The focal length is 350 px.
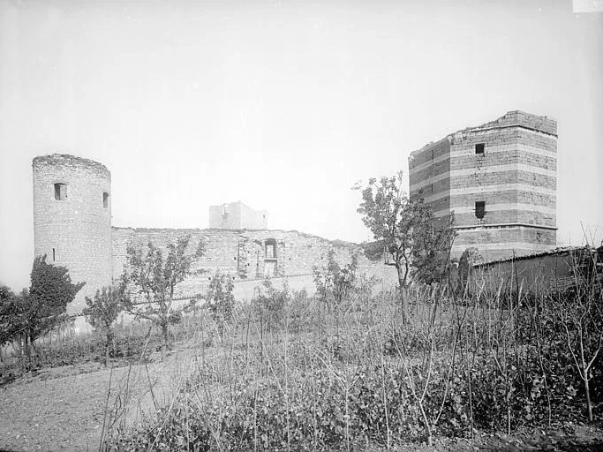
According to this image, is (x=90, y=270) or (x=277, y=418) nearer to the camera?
(x=277, y=418)

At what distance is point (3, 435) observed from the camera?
544 cm

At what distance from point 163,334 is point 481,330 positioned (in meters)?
8.34

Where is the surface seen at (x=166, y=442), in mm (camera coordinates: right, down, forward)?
(-1609, 2583, 4194)

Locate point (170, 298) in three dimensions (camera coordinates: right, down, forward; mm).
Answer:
(-3869, 2161, 10426)

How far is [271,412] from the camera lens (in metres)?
4.23

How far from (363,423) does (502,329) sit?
346 centimetres

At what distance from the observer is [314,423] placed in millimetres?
3949

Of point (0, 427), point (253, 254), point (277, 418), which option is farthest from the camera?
point (253, 254)

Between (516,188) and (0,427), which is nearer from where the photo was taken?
(0,427)

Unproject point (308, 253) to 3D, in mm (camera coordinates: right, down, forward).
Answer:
(546, 2186, 27547)

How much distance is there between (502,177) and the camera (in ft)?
62.7

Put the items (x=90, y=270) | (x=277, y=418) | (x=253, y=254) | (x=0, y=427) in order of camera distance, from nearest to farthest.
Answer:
(x=277, y=418) → (x=0, y=427) → (x=90, y=270) → (x=253, y=254)

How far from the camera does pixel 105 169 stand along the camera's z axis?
19.8 metres

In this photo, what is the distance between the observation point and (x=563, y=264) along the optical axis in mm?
12141

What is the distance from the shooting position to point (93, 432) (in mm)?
5341

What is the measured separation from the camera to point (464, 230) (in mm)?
19696

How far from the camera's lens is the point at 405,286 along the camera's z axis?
1000cm

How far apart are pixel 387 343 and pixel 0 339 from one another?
946 cm

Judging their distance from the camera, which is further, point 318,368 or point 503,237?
point 503,237

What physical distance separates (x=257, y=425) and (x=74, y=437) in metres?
3.14

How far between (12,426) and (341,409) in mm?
5498

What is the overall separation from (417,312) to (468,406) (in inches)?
148
